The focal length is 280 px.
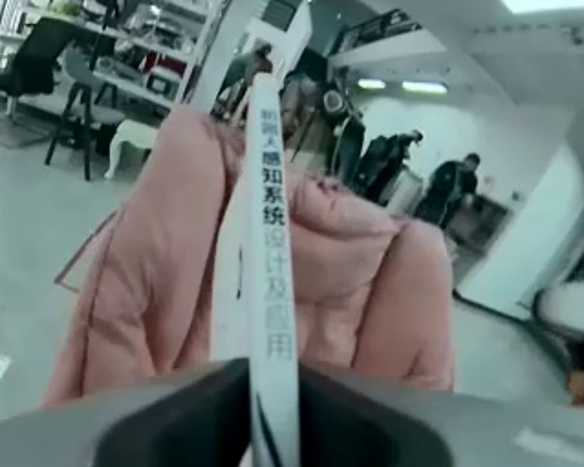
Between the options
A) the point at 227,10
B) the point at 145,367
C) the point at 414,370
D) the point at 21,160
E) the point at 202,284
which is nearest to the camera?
the point at 145,367

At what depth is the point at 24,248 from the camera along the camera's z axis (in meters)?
0.899

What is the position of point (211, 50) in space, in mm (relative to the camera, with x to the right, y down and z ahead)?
(-719, -1740, 2240)

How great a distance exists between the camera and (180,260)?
13.71 inches

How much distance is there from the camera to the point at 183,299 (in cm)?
36.7

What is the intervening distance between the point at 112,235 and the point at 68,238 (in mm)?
1189

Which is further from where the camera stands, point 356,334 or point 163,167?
point 356,334

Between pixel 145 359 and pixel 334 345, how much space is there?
360 millimetres

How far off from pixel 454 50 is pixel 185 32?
2974mm

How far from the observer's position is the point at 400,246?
58.7cm

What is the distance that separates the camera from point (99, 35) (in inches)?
65.12

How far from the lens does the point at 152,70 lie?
1.942 meters

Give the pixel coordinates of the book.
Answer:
(271,271)

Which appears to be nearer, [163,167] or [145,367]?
[145,367]

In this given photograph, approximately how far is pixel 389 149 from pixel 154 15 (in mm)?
3766

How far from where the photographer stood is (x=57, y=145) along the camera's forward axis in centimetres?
165.2

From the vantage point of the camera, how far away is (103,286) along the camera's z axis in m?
0.261

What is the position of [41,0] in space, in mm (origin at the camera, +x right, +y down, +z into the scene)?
(-2223, -2173, 1431)
